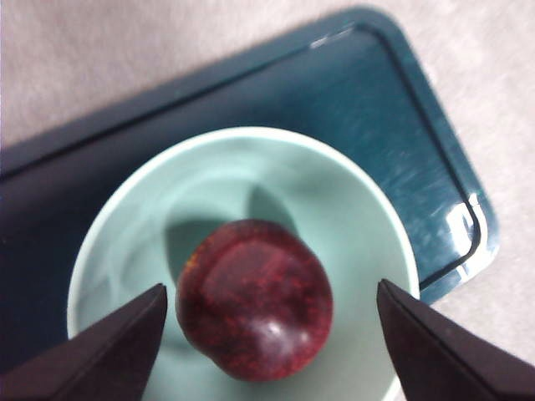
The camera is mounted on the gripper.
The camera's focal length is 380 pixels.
The estimated depth of the plum located at x=255, y=312 from the camera is 129mm.
Width-wise, the plum located at x=255, y=312 comes in at 60mm.
